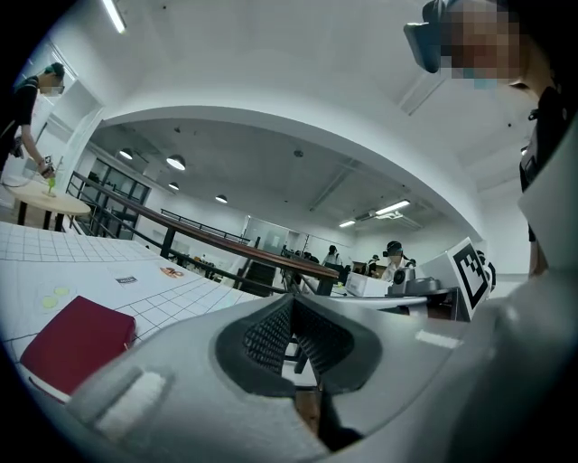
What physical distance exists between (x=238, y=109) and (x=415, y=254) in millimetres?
5250

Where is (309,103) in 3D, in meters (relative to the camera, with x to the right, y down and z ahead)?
(0.187, -1.262, 1.074)

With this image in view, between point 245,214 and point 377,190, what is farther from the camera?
point 245,214

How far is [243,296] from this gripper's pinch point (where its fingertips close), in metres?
0.652

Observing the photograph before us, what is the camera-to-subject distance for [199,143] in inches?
126.41

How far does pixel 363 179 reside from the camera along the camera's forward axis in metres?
3.136

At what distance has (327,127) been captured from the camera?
3.399 feet

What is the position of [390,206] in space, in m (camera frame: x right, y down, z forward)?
(2.619, -0.593, 3.088)

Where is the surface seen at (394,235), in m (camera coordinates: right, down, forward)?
(3.780, 0.232, 4.284)

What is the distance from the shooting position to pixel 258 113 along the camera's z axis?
1007 millimetres

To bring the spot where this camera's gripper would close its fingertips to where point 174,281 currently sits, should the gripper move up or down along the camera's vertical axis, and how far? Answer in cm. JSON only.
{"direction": "down", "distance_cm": 17.8}

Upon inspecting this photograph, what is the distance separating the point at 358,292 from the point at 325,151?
2.767 metres

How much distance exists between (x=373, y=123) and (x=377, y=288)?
5.899ft

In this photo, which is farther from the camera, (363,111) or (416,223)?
(416,223)

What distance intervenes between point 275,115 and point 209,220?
5.219m

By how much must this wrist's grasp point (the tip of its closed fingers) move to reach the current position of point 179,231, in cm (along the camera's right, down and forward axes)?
(-82.2, -4.0, 72.7)

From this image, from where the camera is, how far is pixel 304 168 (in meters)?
3.527

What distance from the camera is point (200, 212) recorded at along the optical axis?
504.7 cm

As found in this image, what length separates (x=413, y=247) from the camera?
345.4cm

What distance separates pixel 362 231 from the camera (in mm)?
5763

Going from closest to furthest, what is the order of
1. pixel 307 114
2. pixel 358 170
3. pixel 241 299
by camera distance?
1. pixel 241 299
2. pixel 307 114
3. pixel 358 170

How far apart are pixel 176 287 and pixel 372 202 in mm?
4808

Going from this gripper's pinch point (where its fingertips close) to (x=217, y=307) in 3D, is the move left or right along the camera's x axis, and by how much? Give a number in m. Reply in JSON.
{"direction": "left", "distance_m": 0.289}

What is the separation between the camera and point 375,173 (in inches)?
108.90

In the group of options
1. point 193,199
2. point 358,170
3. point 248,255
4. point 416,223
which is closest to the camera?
point 248,255

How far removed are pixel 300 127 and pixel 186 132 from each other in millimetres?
3838

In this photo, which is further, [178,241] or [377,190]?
[178,241]
